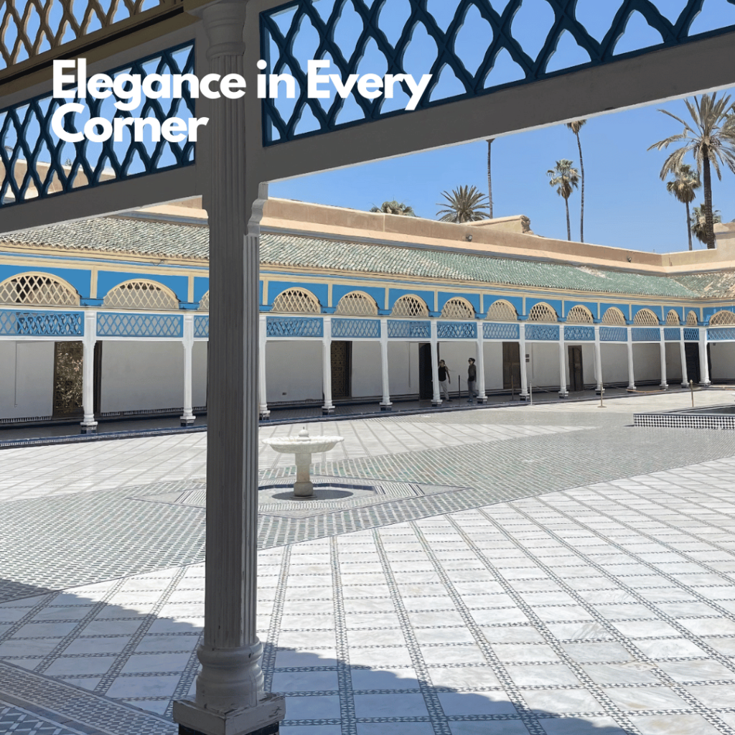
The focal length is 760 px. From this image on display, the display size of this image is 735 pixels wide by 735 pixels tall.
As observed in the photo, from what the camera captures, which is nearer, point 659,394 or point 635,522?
point 635,522

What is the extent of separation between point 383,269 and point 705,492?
35.1 feet

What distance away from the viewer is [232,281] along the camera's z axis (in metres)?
2.32

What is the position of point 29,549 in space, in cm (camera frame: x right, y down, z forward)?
(-235, 126, 529)

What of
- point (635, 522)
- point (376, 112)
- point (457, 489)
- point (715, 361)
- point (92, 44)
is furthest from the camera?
point (715, 361)

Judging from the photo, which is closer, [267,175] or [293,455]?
[267,175]

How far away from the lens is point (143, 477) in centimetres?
843

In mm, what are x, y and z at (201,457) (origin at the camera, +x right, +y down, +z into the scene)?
(-2207, 1196, 10141)

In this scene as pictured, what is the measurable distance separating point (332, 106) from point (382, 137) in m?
0.21

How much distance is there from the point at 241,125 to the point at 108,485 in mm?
6381

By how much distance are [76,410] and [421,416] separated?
7.12m

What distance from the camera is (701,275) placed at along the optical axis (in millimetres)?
27844

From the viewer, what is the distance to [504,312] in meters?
20.9

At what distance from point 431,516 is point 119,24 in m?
4.53

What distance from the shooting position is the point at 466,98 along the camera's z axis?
195 centimetres

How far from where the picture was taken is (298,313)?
1535 centimetres

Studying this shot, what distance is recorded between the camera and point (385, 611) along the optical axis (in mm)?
3910

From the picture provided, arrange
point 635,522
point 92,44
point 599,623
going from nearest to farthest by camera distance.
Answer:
point 92,44, point 599,623, point 635,522

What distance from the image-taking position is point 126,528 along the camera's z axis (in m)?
5.88

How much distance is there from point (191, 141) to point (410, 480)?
235 inches

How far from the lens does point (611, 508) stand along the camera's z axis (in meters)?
6.48

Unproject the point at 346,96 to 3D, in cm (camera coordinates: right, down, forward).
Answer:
(-6, -77, 218)

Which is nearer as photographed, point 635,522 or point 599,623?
point 599,623
